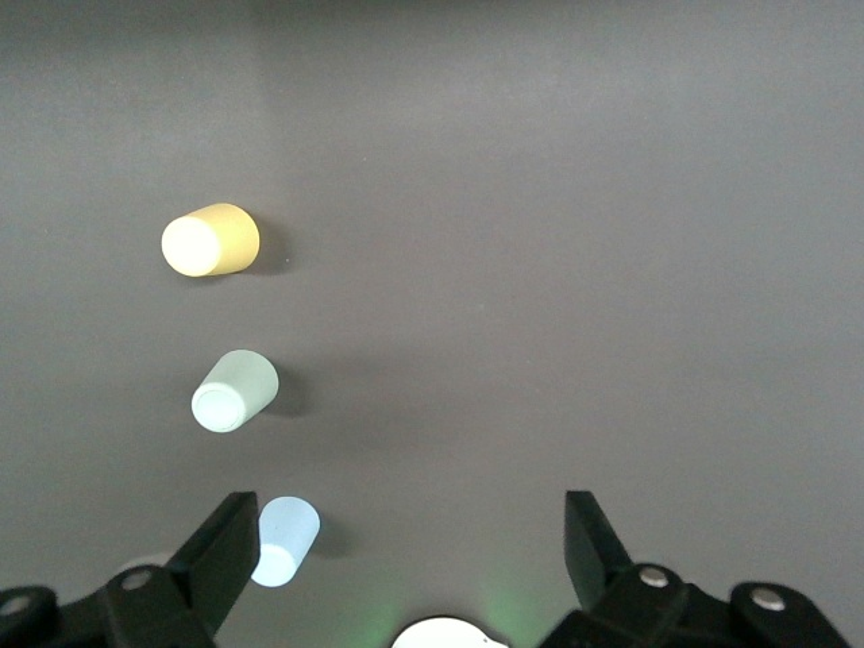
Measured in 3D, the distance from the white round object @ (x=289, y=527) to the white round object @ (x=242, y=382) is one hundred ninety-five millimetres.
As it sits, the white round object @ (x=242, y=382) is ninety-four millimetres tall.
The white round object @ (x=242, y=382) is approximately sixty-six millimetres in width.
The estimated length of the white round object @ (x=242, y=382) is one hundred two millimetres.
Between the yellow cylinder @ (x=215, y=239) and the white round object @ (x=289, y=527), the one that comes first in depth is the yellow cylinder.
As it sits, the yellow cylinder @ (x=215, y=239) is eighty-eight millimetres tall.
